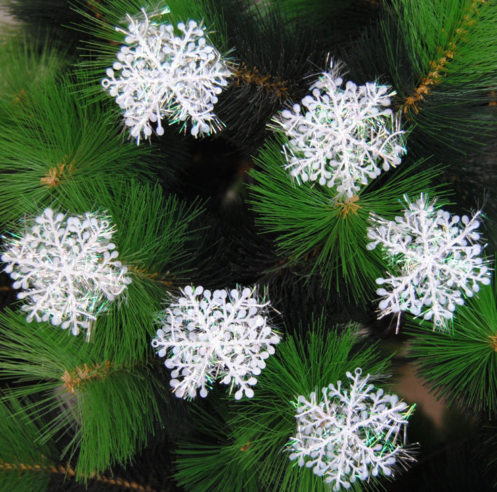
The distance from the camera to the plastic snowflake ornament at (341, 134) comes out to 462 millimetres.
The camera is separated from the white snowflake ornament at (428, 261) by 471 millimetres.
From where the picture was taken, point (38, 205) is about 547 millimetres away.
